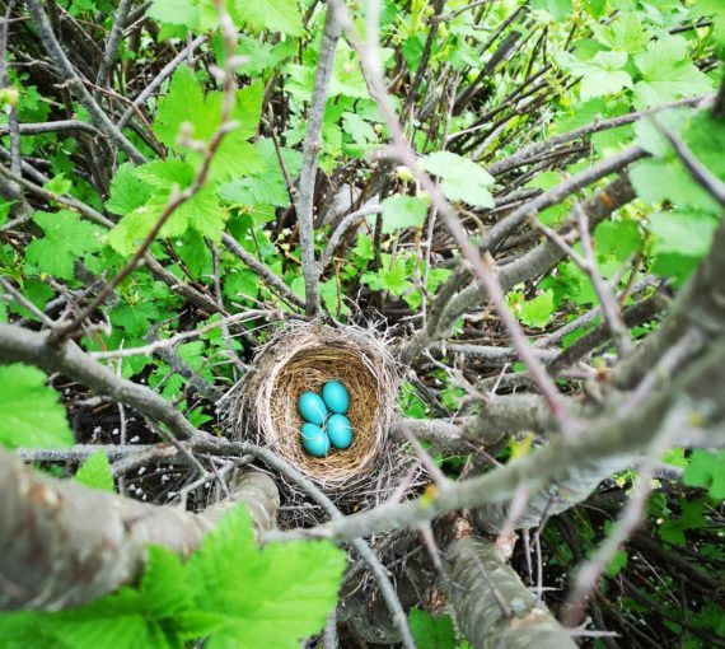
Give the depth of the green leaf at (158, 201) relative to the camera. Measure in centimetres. 48.0
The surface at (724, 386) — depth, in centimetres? 28.2
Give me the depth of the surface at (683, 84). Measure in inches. 20.3
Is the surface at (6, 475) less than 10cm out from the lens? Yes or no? no
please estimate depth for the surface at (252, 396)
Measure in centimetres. 70.6
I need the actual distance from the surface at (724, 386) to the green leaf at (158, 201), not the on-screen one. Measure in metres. 0.319
